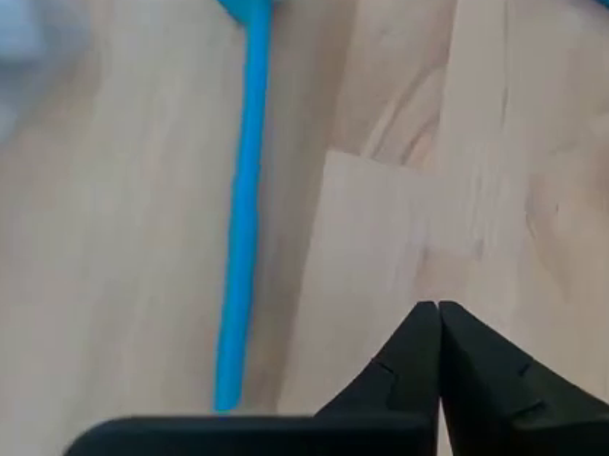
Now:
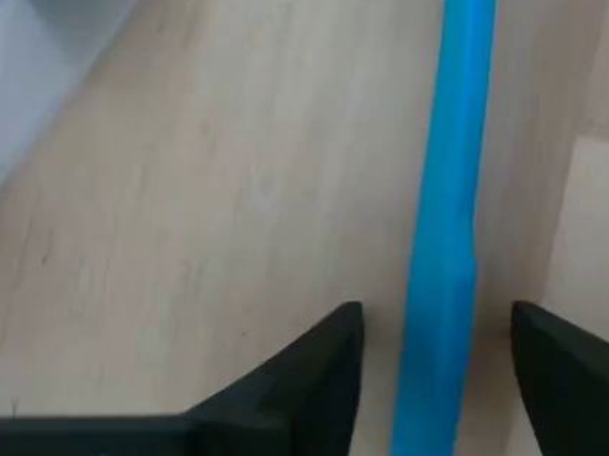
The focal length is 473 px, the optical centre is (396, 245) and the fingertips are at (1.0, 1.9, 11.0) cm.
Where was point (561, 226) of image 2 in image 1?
[318, 215]
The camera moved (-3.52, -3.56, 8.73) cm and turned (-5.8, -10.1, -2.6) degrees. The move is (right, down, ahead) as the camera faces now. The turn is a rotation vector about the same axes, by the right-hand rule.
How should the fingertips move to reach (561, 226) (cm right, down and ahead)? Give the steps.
Match in image 1: (318, 215)
Lens distortion: small
Corrected for the turn = (318, 215) rotated by (5.8, 10.1, 2.6) degrees = (404, 165)
Shift in x = 404 − 561 = -157 px
Pixels from centre = 404 − 396 = 8 px
Depth = (focal length × move right − pixels from centre × move ahead) / shift = (473 × (-3.52) − 8 × 8.73) / (-157) = (-1664.96 − 69.84) / (-157) = -1734.8 / (-157) = 11.0 cm
Right of the camera = (x − centre x) × depth / focal length = (561 − 396) × 11.0 / 473 = 3.8 cm
Down from the camera = (y − centre y) × depth / focal length = (226 − 245) × 11.0 / 473 = -0.4 cm
Offset = (right, down, depth) − fingertips = (3.8, -0.4, 11.0) − (1.0, 1.9, 11.0) = (2.8, -2.3, 0.0) cm
If I closed now, would that point be between the fingertips? no
